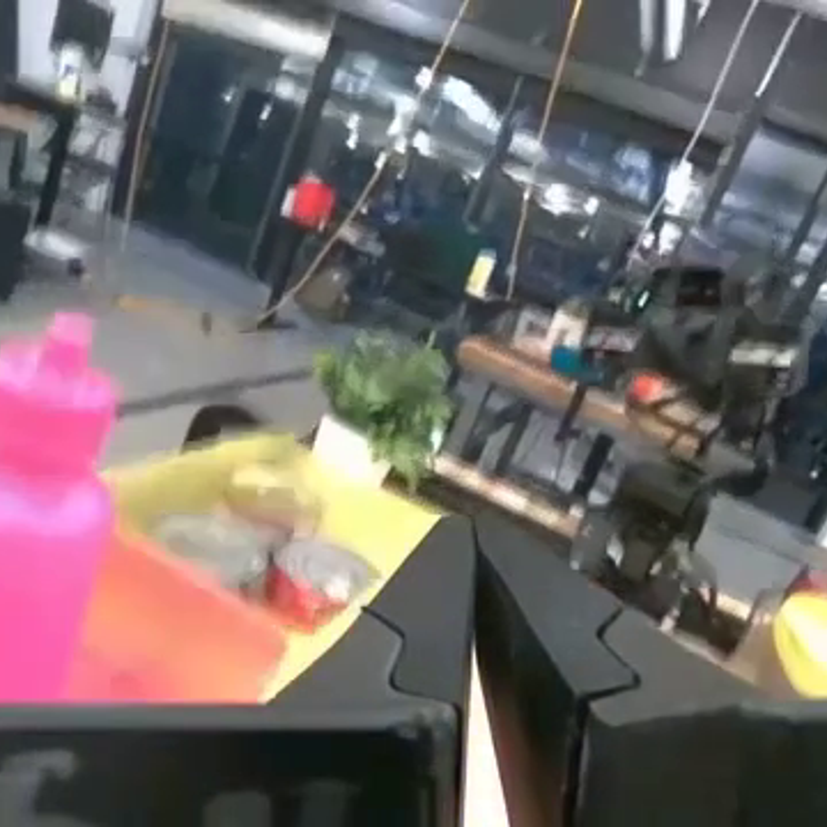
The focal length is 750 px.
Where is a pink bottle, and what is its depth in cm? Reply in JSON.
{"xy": [14, 504], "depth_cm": 27.6}
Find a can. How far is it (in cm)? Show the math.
Location: (212, 540)
Endpoints: (159, 527), (267, 566)
Size in pixels = sqrt((267 - 159)^2 + (566 - 527)^2) = 115 px
True size: about 7.9 cm
Depth = focal length * true size / size in pixels = 750 * 7.9 / 115 = 51.5 cm
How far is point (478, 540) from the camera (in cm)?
9.7
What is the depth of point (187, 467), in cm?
56.9
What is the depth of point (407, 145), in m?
4.947
